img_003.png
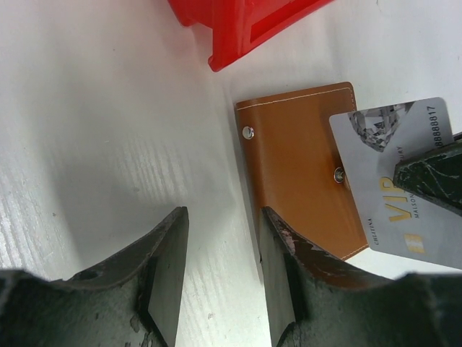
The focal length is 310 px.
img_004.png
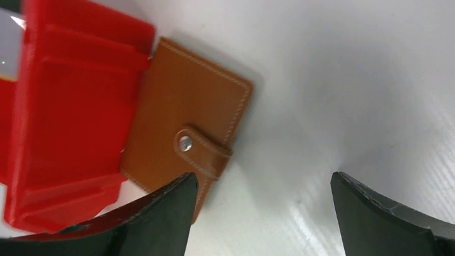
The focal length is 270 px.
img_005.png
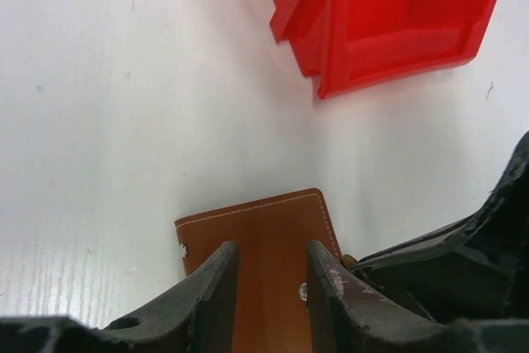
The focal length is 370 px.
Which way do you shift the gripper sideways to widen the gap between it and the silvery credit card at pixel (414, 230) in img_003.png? left
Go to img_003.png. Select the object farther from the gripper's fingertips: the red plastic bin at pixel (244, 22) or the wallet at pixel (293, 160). the red plastic bin
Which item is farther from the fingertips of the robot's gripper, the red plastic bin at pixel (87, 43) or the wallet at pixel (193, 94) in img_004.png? the red plastic bin
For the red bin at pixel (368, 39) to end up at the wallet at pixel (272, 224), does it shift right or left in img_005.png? left
